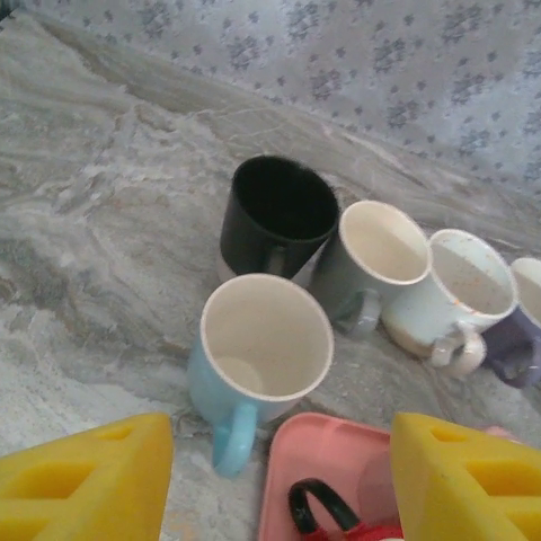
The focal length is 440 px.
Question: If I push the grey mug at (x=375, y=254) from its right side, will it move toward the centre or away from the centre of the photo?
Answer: toward the centre

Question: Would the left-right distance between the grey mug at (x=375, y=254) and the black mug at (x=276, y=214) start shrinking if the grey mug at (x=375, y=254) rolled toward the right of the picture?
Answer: no

